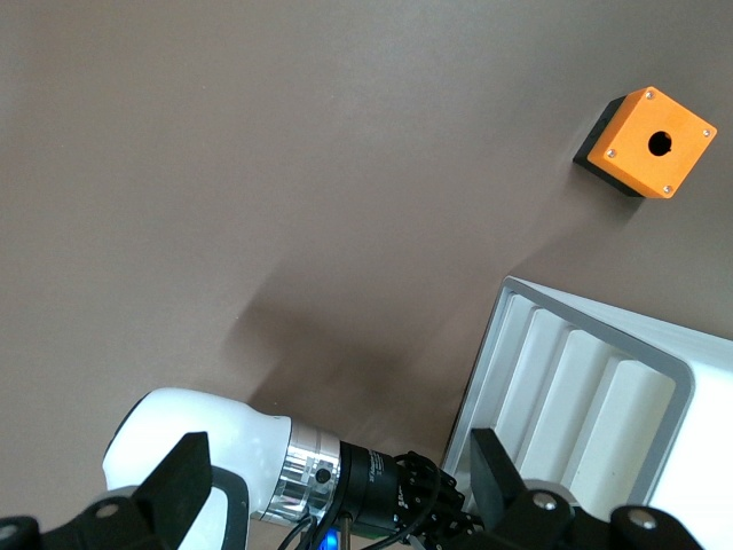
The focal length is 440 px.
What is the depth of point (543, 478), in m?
0.33
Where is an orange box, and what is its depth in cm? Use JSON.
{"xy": [645, 143], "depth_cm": 39.6}
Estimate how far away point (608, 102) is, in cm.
44.8
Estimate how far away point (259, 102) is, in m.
0.45
